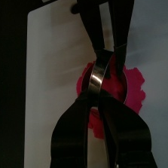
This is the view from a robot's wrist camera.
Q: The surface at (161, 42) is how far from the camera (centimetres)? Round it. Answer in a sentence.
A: The depth of the surface at (161, 42) is 19 centimetres.
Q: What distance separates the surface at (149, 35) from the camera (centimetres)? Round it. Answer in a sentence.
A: The surface at (149, 35) appears at a camera distance of 19 centimetres.
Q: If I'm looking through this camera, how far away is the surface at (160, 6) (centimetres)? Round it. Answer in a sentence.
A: In this image, the depth of the surface at (160, 6) is roughly 20 centimetres.
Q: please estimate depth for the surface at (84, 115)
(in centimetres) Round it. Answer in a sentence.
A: The surface at (84, 115) has a depth from the camera of 9 centimetres.
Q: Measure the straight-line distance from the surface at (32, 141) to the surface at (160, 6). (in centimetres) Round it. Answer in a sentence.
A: The straight-line distance between the surface at (32, 141) and the surface at (160, 6) is 28 centimetres.
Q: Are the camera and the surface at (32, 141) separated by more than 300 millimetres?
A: no
